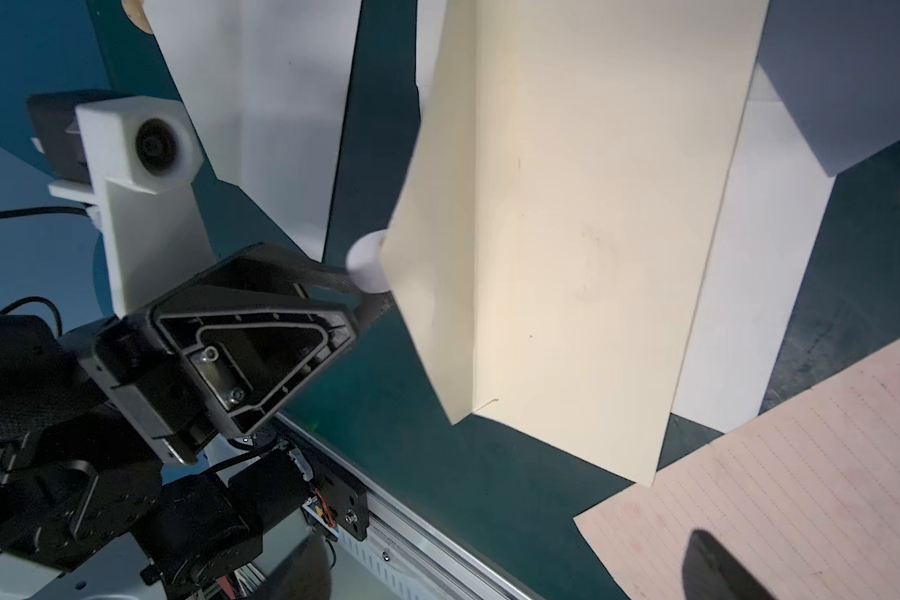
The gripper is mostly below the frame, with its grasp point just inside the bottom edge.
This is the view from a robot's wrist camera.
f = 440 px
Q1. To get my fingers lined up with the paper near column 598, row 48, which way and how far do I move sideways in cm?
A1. Right 3.9 centimetres.

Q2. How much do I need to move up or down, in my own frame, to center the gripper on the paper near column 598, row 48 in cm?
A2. Up 9.8 centimetres.

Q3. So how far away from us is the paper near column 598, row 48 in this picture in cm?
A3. 17.7 centimetres.

